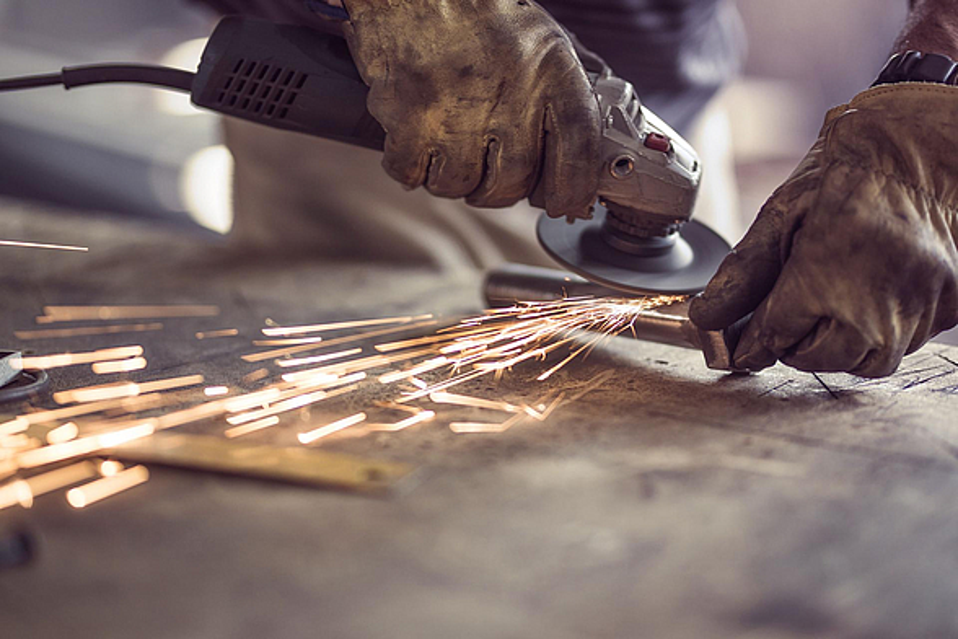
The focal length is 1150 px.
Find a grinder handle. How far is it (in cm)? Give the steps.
Position in the image: (285, 82)
Endpoints: (204, 51), (385, 132)
Size in pixels = sqrt((385 - 204)^2 + (132 - 51)^2) = 198 px
Physical size: about 12.3 cm
Depth = focal length * physical size / size in pixels = 1150 * 12.3 / 198 = 71.4 cm
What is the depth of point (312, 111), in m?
0.72
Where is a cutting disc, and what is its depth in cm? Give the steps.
Position in the image: (629, 266)
Endpoints: (540, 242), (717, 268)
Size in pixels = sqrt((717 - 540)^2 + (268 - 242)^2) = 179 px
Physical size: about 11.6 cm
Depth = focal length * physical size / size in pixels = 1150 * 11.6 / 179 = 74.5 cm
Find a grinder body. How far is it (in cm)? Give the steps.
Position in the image: (628, 154)
Endpoints: (207, 51), (725, 246)
Size in pixels = sqrt((725 - 207)^2 + (246 - 51)^2) = 553 px
Physical size: about 34.4 cm
Depth = focal length * physical size / size in pixels = 1150 * 34.4 / 553 = 71.5 cm
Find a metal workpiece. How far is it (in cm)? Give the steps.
Position in the image: (644, 323)
Endpoints: (487, 274), (735, 346)
Size in pixels = sqrt((735 - 487)^2 + (346 - 274)^2) = 258 px
Physical size: about 16.6 cm
Depth = focal length * physical size / size in pixels = 1150 * 16.6 / 258 = 74.0 cm
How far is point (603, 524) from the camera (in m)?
0.51
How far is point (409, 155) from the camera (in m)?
0.70
